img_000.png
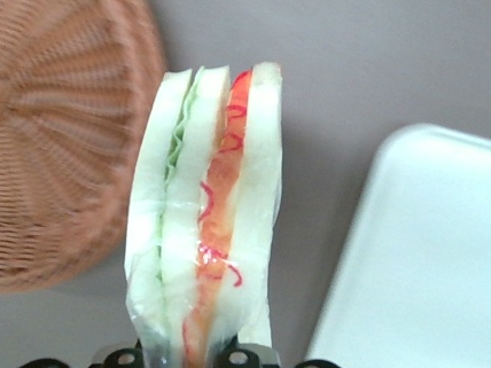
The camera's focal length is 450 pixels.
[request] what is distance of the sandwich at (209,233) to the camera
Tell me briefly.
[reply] Approximately 139 mm.
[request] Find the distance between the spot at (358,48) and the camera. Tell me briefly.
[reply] Estimated at 314 mm.
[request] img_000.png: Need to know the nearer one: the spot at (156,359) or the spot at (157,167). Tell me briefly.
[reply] Looks like the spot at (156,359).
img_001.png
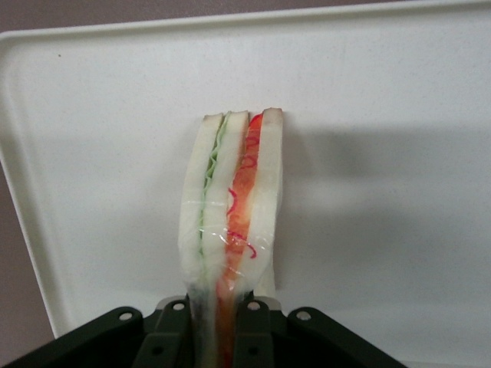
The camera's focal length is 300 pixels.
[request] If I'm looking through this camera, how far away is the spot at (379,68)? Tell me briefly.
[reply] About 171 mm.
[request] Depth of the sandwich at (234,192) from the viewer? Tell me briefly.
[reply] Close to 149 mm.
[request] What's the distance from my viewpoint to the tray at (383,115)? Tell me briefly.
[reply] Maybe 179 mm.
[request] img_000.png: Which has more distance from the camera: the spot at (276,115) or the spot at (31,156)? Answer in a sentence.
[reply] The more distant is the spot at (31,156).
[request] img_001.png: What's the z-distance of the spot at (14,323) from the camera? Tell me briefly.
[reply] 276 mm, roughly.
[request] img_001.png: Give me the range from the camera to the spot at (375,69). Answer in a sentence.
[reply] The spot at (375,69) sits about 171 mm away.
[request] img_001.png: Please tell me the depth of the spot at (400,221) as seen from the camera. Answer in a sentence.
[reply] It's 198 mm away.
